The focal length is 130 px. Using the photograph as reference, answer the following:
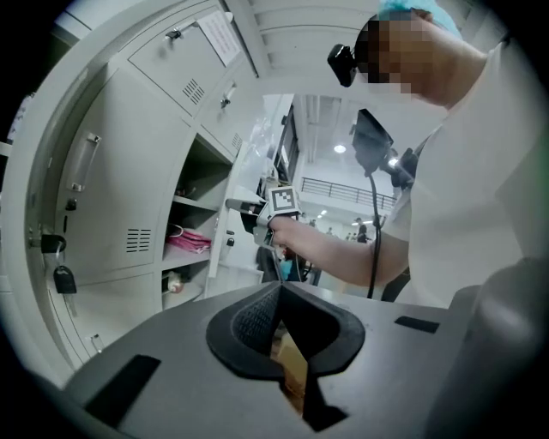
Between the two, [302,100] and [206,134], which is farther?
[302,100]

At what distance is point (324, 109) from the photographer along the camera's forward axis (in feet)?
11.273

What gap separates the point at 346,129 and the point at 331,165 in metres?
2.077

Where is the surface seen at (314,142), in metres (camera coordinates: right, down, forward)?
(1.582, -3.388, 5.165)

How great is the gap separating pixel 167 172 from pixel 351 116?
5253mm

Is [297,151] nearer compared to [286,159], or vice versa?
[286,159]

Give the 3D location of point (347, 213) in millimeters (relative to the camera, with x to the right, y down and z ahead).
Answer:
(3116, -277, 5454)

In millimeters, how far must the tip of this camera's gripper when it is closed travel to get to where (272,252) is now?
962

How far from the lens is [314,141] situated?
5.026m

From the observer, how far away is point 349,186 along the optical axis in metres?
5.743

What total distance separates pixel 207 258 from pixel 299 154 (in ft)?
20.887

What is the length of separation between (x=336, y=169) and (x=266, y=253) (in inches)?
249.58

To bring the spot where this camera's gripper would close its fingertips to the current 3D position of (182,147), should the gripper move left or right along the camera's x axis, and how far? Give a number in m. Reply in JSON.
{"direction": "left", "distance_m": 0.291}

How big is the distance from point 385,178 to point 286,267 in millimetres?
6072

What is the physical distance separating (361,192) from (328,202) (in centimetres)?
172.9

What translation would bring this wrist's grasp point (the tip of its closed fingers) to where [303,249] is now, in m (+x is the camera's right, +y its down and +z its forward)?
(0.053, 0.023, 0.203)

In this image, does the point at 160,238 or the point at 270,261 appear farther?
the point at 270,261

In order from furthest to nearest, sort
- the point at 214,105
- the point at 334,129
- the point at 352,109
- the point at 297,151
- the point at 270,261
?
1. the point at 297,151
2. the point at 334,129
3. the point at 352,109
4. the point at 270,261
5. the point at 214,105

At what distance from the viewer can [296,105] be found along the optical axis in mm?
3307

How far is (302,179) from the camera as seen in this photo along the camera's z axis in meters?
6.186

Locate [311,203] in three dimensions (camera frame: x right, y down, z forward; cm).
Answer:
(155.0, -72.8, 593.1)

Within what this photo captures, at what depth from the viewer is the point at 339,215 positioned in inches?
219.00

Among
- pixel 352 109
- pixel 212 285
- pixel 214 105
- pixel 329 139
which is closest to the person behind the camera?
pixel 214 105

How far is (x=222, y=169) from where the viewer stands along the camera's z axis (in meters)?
0.621

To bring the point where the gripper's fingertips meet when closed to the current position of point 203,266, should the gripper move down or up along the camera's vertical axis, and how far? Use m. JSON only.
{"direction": "down", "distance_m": 0.197}

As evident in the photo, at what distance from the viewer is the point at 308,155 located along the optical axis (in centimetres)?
608.9

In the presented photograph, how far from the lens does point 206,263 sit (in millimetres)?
611
